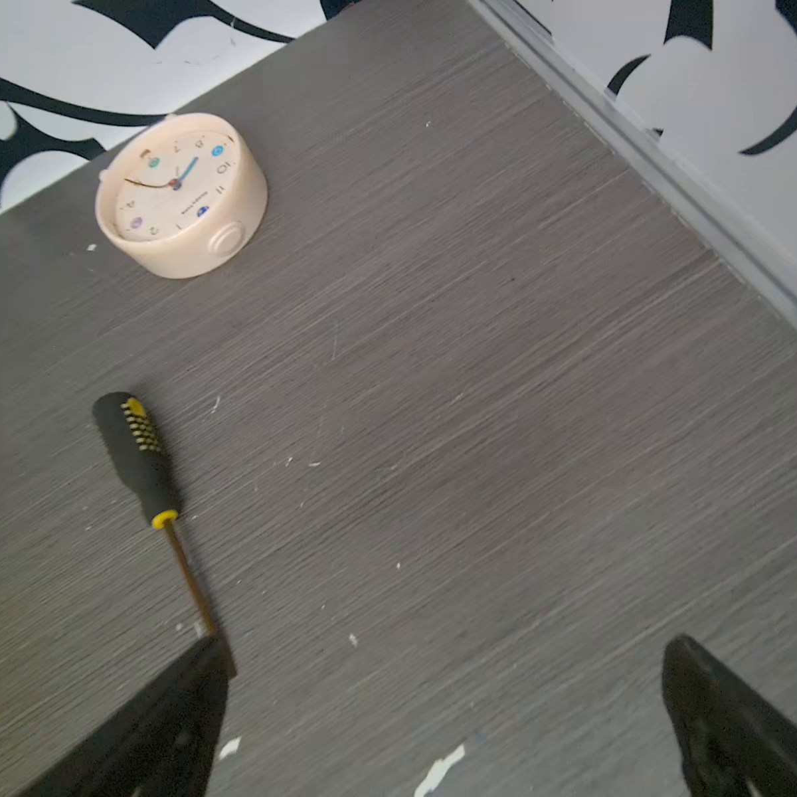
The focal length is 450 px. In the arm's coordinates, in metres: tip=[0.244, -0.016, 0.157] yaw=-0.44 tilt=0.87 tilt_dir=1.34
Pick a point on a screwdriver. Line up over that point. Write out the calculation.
Screwdriver: at (137, 449)
Spot straight below the gripper: (522, 613)
Offset right in the picture ≈ -0.239 m
Offset up in the picture ≈ 0.090 m
Picture right, in the arm's axes = (cos(yaw), sin(yaw)) = (cos(-0.44), sin(-0.44)) = (0.905, -0.426)
Picture up, in the arm's axes = (-sin(yaw), cos(yaw)) = (0.426, 0.905)
Move = offset right · picture right + offset up · picture up = -0.239 · (0.905, -0.426) + 0.090 · (0.426, 0.905) = (-0.178, 0.183) m
Target = tip + move = (0.244, -0.016) + (-0.178, 0.183) = (0.066, 0.167) m
Distance to move = √((-0.178)² + 0.183²) = 0.255 m
Lined up before moving (within 0.02 m)? 0.255 ≥ 0.02, so no
